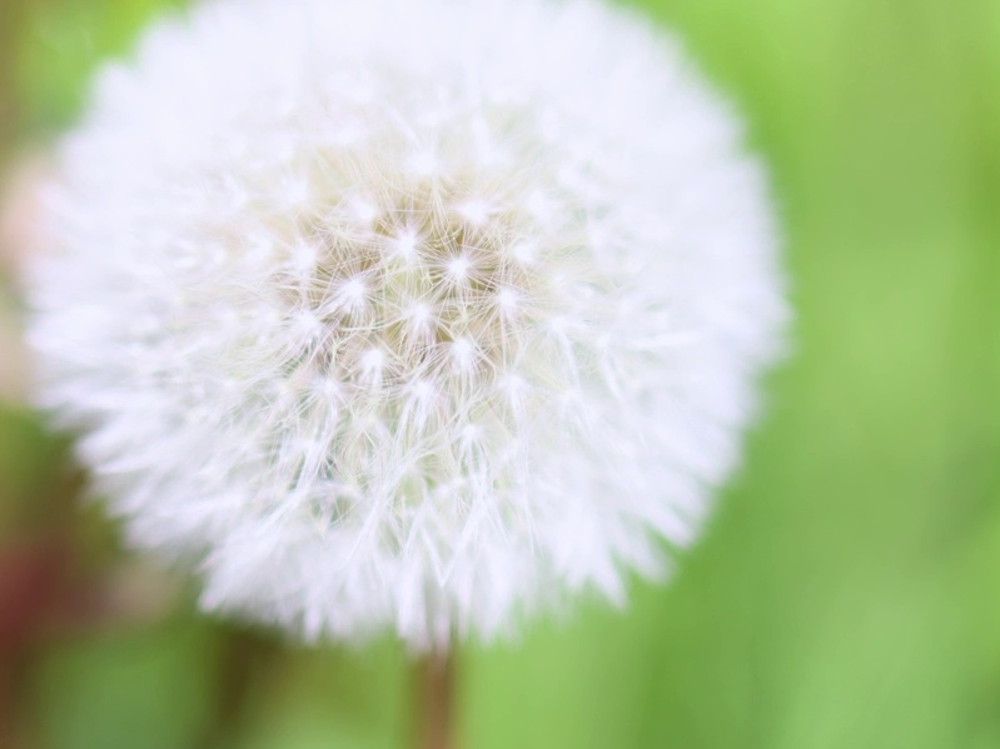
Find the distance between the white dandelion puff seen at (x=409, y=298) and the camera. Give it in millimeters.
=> Approx. 79 millimeters.
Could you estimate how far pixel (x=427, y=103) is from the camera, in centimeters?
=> Approx. 8.3 centimeters.
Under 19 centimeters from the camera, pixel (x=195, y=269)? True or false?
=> True.
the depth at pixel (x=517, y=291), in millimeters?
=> Approx. 80 millimeters.
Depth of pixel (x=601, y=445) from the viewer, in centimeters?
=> Approx. 8.0 centimeters.
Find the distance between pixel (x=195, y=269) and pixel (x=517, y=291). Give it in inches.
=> Approx. 0.8 inches.
